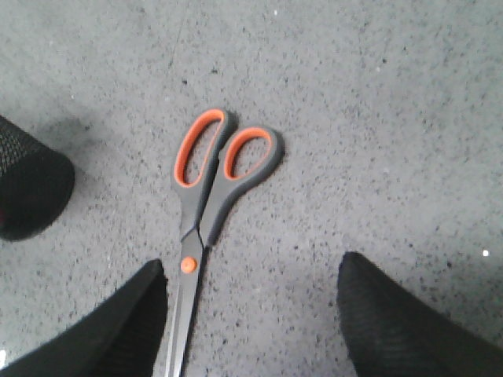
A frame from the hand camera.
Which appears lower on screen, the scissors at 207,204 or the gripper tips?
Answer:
In the image, the gripper tips appear lower than the scissors at 207,204.
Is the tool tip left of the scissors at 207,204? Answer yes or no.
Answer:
no
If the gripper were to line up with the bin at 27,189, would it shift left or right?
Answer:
Left, no doubt.
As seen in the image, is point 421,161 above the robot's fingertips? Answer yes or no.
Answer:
Yes.
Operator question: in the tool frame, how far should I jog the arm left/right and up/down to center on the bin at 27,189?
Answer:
The in-plane displacement from the gripper axis to the bin at 27,189 amounts to 6.6 inches left and 1.5 inches down.
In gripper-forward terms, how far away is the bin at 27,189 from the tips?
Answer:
The bin at 27,189 is 6.7 inches ahead.
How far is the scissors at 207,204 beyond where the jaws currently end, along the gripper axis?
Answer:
Approximately 5.4 inches.
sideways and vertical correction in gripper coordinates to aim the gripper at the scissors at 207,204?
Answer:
It's 1.2 inches left and 1.4 inches down in the gripper's frame.
